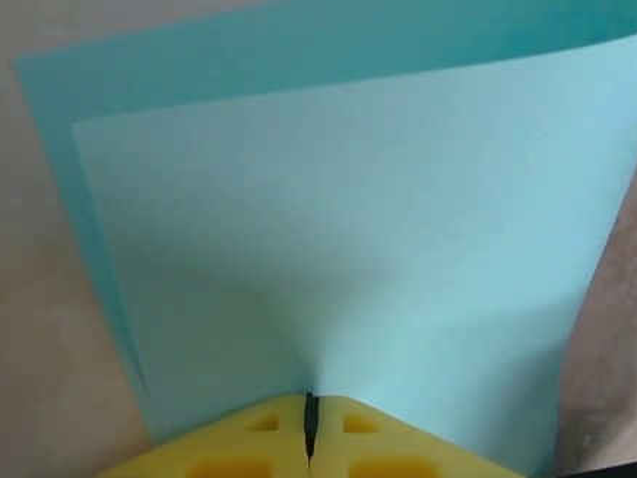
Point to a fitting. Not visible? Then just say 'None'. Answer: None
